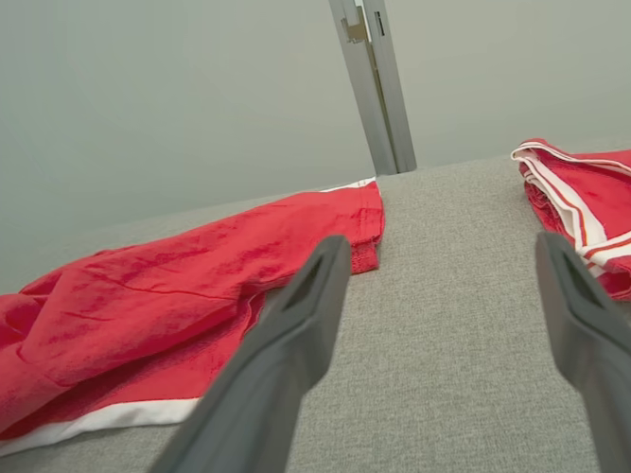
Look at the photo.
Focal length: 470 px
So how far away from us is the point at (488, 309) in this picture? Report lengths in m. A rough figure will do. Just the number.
0.27
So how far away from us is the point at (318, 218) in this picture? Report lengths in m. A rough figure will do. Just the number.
0.39
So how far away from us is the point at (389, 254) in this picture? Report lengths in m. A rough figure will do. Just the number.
0.35
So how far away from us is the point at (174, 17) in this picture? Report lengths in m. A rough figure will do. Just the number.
0.75
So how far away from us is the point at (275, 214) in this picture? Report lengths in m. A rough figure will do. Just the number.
0.39
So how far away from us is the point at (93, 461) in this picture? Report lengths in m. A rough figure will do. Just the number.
0.29
